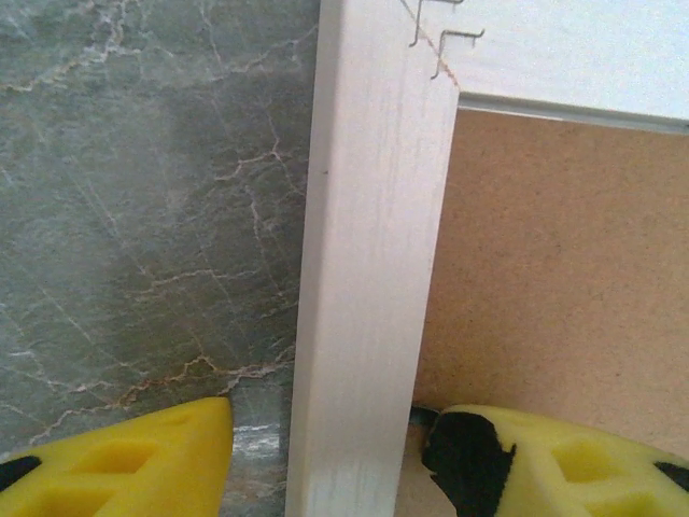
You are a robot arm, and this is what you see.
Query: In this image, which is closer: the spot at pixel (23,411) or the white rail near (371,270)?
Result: Should be the white rail near (371,270).
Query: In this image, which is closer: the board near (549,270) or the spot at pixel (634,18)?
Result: Should be the spot at pixel (634,18).
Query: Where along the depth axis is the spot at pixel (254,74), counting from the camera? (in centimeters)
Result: It's roughly 7.7 cm from the lens.
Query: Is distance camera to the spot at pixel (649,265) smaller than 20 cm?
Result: yes
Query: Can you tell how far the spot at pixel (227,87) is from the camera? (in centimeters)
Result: Somewhere near 7.7 cm.
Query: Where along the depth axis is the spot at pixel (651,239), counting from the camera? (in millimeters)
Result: It's about 85 mm away.
